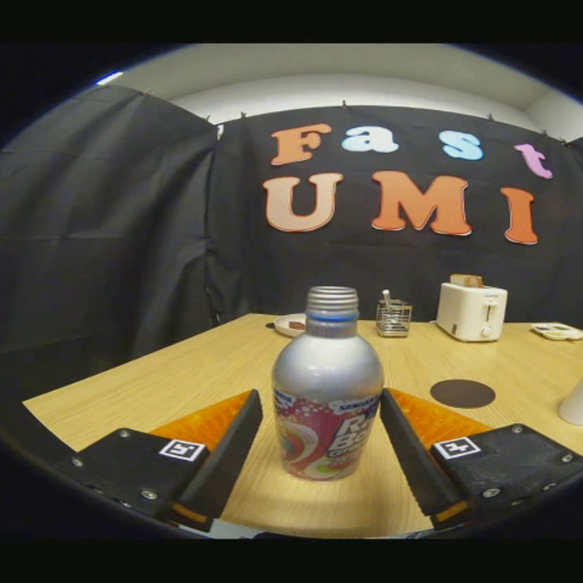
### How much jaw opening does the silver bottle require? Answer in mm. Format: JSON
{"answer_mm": 60}

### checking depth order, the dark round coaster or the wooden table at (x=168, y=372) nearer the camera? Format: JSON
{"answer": "dark round coaster"}

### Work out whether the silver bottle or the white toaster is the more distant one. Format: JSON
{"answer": "white toaster"}

